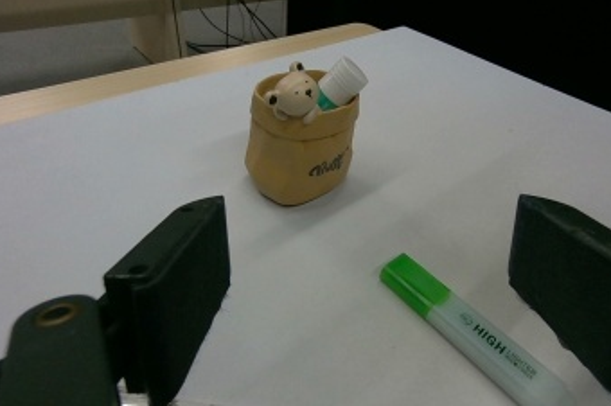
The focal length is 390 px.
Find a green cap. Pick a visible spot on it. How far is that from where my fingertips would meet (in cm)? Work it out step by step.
Where the fingertips would meet: at (372, 216), depth ≈ 11.4 cm
Green cap: at (414, 284), depth ≈ 23.9 cm
Ahead = object depth - fingertip depth = 23.9 - 11.4 = 12.5 cm
Right of the fingertips ≈ 3.6 cm
Down from the fingertips ≈ 5.0 cm
Straight-line distance = sqrt(ahead^2 + right^2 + down^2) = sqrt(12.5^2 + 3.6^2 + 5.0^2) = 13.9 cm
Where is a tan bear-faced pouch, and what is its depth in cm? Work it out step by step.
Position in the image: (299, 158)
Edge pixels: (250, 134), (351, 150)
Apparent size = sqrt((351 - 250)^2 + (150 - 134)^2) = 102 px
True size ≈ 7.6 cm
Depth = focal length * true size / apparent size = 390 * 7.6 / 102 = 29.1 cm
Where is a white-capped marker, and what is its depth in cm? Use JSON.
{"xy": [534, 387], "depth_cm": 19.7}
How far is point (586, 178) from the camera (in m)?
0.372
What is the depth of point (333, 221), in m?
0.291
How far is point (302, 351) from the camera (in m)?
0.213
